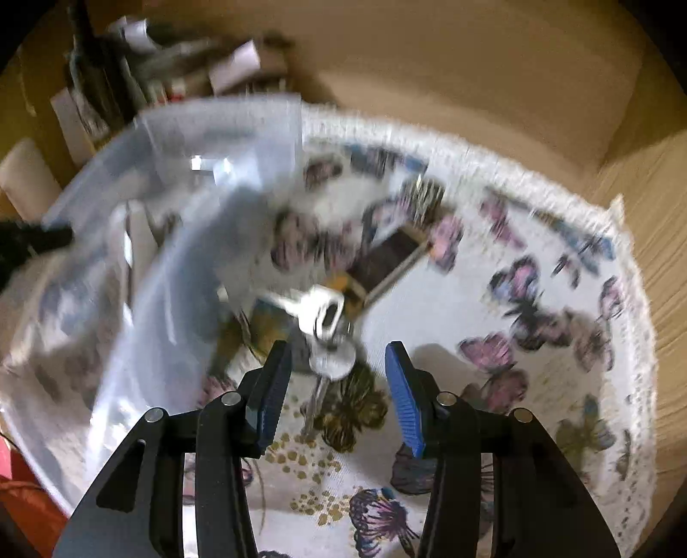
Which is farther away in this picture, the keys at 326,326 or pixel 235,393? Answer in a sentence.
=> Depth comparison of the keys at 326,326 and pixel 235,393: the farther is the keys at 326,326.
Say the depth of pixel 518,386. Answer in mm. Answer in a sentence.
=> The estimated depth of pixel 518,386 from the camera is 126 millimeters.
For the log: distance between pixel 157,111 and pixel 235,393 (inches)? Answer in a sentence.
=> A straight line from pixel 157,111 to pixel 235,393 would be 9.5 inches long.
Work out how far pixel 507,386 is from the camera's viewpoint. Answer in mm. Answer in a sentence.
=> From the lens, pixel 507,386 is about 127 millimeters away.
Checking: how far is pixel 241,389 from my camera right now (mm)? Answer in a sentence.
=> The distance from the camera to pixel 241,389 is 81 millimeters.
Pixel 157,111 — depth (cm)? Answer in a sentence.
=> The estimated depth of pixel 157,111 from the camera is 15.7 centimeters.
